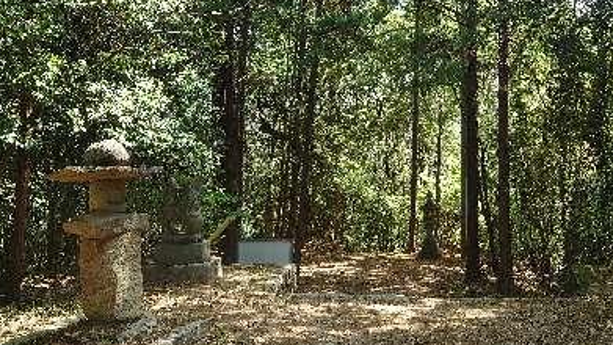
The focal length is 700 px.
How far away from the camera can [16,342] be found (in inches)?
290

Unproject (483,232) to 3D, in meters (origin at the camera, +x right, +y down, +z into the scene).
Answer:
(5.09, 1.73, 19.80)

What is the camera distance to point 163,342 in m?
7.34

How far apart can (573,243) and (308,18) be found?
23.9 feet

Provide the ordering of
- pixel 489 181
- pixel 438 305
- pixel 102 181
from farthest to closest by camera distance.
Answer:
1. pixel 489 181
2. pixel 438 305
3. pixel 102 181

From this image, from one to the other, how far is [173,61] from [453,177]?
13738mm

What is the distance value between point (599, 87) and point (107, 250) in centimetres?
925

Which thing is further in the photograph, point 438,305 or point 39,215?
point 39,215

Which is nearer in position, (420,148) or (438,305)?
(438,305)

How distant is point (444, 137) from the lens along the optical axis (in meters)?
23.5

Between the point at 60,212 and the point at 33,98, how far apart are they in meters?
4.81

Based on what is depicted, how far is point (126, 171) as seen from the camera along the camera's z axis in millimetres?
7696

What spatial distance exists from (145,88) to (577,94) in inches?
310

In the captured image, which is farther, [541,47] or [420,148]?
[420,148]

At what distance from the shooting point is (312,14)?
15483mm

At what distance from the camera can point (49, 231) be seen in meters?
13.6

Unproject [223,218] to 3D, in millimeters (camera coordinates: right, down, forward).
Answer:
(-1687, 941, 14429)

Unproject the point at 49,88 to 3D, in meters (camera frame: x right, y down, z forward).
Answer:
(-3.24, -1.06, 9.00)

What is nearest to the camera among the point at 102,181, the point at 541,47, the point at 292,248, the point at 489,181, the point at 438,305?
the point at 102,181

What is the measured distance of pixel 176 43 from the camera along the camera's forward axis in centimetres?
1160

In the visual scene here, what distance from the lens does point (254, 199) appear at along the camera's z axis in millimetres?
21483

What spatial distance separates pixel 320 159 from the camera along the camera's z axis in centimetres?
2064

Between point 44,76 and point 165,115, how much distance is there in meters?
2.17
